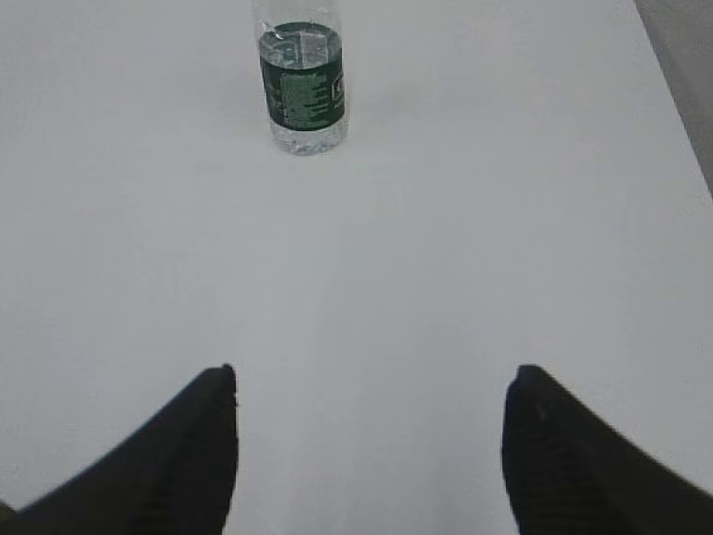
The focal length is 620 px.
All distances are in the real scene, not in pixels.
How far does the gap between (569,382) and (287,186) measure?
24.2cm

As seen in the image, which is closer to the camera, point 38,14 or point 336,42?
point 336,42

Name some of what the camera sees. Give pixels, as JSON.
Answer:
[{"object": "water bottle", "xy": [303, 73]}]

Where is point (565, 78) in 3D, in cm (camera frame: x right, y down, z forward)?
(18.5, -16.6, 54.1)

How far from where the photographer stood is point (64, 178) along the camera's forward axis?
47.0cm

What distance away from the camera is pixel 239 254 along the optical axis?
0.426m

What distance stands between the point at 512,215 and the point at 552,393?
0.357m

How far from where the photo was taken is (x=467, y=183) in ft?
1.527

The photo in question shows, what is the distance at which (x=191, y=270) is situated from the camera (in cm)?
41.8

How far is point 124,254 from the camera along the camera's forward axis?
42.7 cm

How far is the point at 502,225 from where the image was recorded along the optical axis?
1.445 ft

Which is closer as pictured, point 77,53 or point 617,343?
point 617,343

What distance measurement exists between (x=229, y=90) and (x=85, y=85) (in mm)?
122

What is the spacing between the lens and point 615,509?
77mm

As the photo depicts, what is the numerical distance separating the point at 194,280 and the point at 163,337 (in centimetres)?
4.5

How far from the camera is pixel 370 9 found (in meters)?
0.609

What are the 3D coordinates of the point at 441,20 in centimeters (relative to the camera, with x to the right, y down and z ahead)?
(8.2, -23.9, 59.7)
